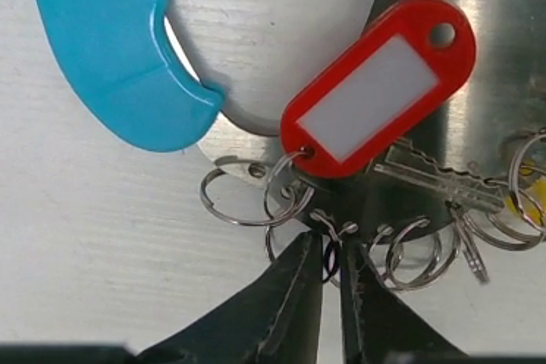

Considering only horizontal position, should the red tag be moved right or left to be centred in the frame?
left
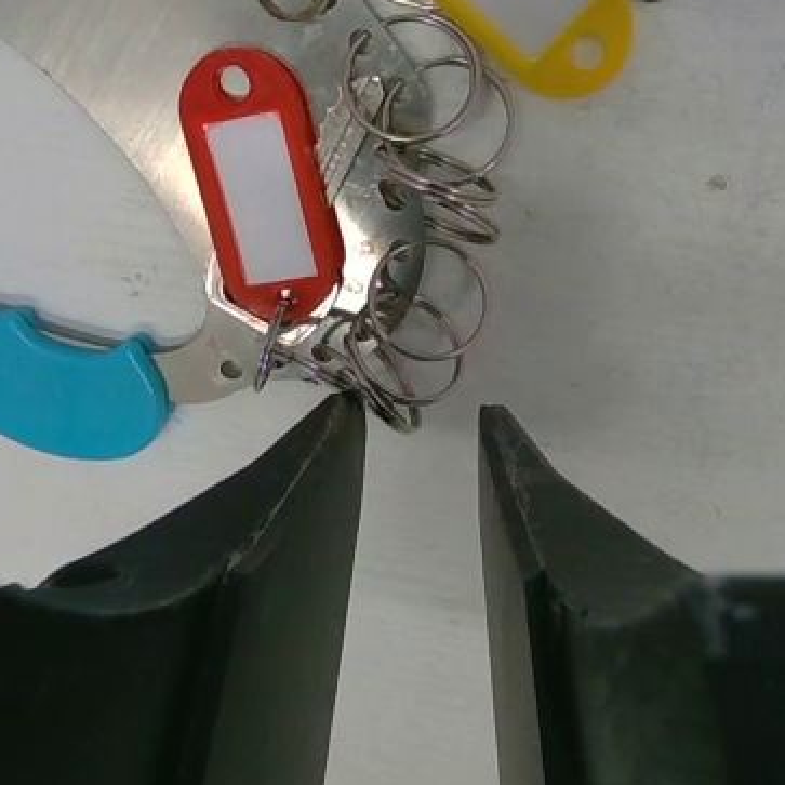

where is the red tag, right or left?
left
